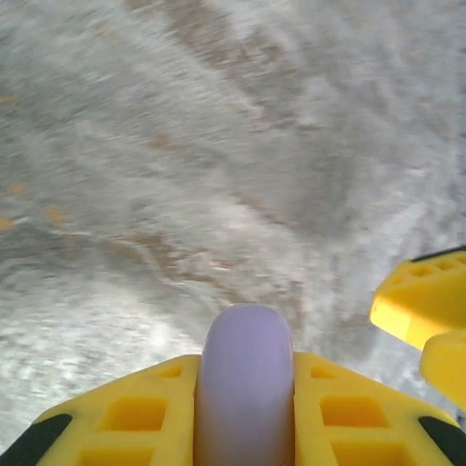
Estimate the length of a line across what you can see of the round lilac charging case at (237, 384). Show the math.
True span ≈ 1.8 cm
Opposite edges: (198, 384), (292, 384)
Apparent span = 292 - 198 = 94 px
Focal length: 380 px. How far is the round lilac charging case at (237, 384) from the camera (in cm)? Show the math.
Distance = focal length × true span / apparent span = 380 × 1.8 / 94 = 7.3 cm
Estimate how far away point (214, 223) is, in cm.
16.6
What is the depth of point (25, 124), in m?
0.108
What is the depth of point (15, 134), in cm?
10.6
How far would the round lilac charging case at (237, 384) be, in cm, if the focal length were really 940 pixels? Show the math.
Distance = focal length × true span / apparent span = 940 × 1.8 / 94 = 18.0 cm
